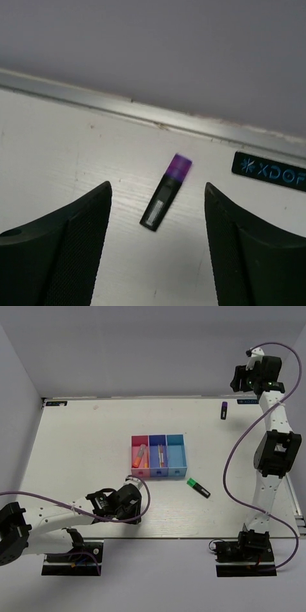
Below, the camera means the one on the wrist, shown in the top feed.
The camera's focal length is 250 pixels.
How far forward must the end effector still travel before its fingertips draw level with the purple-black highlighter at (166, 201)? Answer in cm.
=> 8.6 centimetres more.
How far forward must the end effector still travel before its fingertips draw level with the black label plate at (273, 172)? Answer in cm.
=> 12.6 centimetres more.
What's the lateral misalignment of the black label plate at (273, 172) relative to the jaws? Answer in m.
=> I'd say 0.151 metres to the right.
